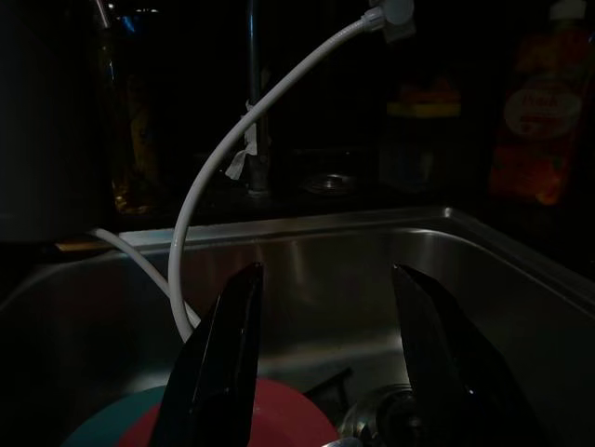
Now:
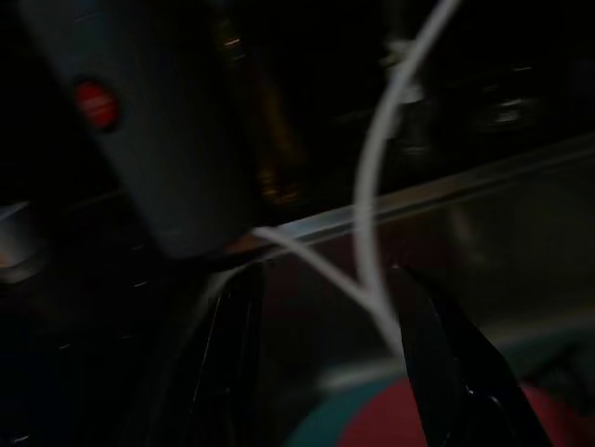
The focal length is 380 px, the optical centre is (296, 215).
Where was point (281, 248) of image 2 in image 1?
[119, 252]
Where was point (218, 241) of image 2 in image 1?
[55, 234]
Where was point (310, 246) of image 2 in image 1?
[145, 255]
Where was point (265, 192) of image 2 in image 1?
[117, 201]
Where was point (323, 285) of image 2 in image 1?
[152, 292]
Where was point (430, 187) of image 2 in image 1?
[259, 225]
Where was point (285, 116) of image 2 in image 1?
[149, 140]
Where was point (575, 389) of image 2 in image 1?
[340, 402]
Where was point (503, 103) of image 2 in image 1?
[330, 174]
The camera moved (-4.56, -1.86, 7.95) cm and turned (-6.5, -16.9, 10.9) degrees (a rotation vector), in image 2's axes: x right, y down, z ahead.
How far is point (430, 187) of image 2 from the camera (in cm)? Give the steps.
Same point in image 1: (259, 225)
Lens distortion: small
Corrected for the turn = (259, 225) rotated by (6.5, 16.9, -10.9) degrees = (370, 178)
Shift in x = 370 − 430 = -60 px
Pixels from centre = 370 − 296 = 74 px
Depth = (focal length × move right − pixels from centre × move ahead) / shift = (380 × (-4.56) − 74 × 7.95) / (-60) = (-1732.8 − 588.3) / (-60) = -2321.1 / (-60) = 38.7 cm
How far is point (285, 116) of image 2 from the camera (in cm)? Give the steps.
Same point in image 1: (149, 140)
Lens distortion: small
Corrected for the turn = (149, 140) rotated by (6.5, 16.9, -10.9) degrees = (251, 119)
Shift in x = 251 − 285 = -34 px
Pixels from centre = 251 − 296 = -45 px
Depth = (focal length × move right − pixels from centre × move ahead) / shift = (380 × (-4.56) − (-45) × 7.95) / (-34) = (-1732.8 − (-357.75)) / (-34) = -1375.05 / (-34) = 40.4 cm
